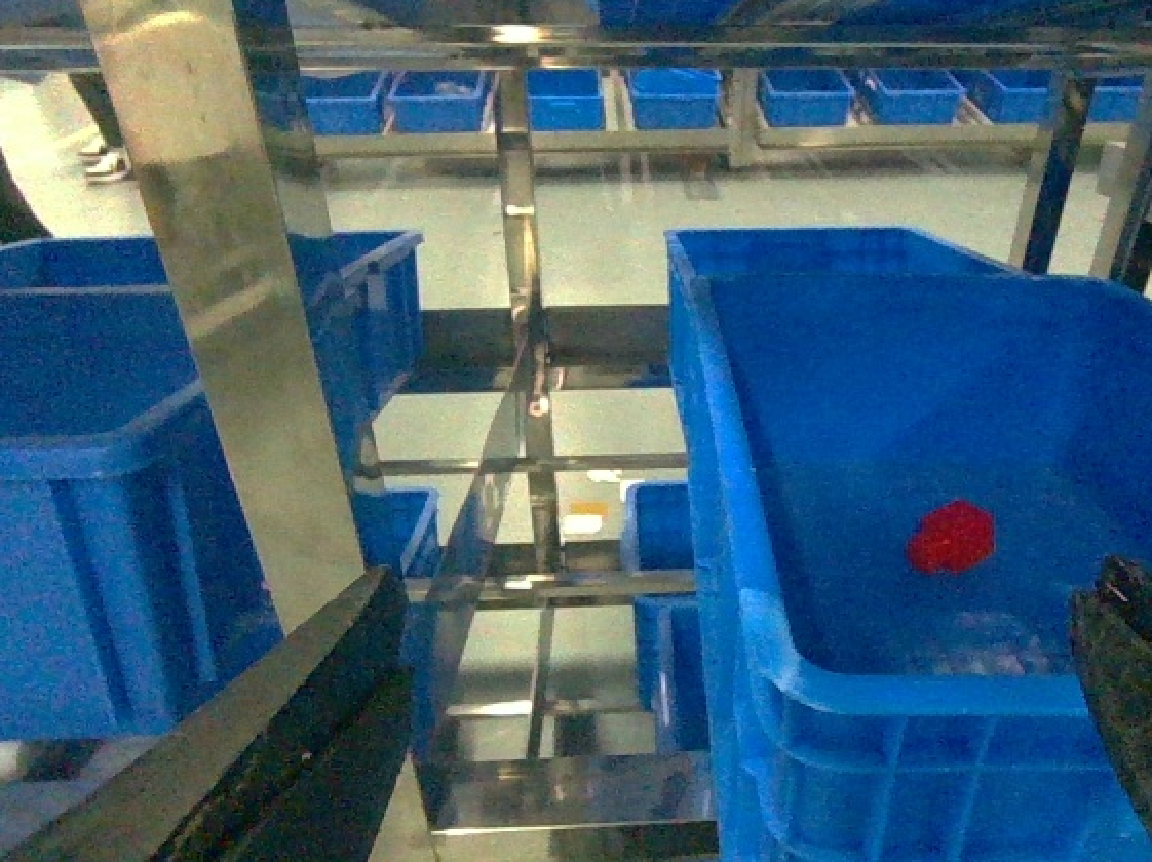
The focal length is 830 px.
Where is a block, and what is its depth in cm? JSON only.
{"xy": [953, 536], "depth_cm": 55.9}
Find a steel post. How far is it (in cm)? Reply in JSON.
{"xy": [208, 286], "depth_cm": 24.2}
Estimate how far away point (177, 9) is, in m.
0.203
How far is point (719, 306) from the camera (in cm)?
64.3
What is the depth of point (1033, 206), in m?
1.024
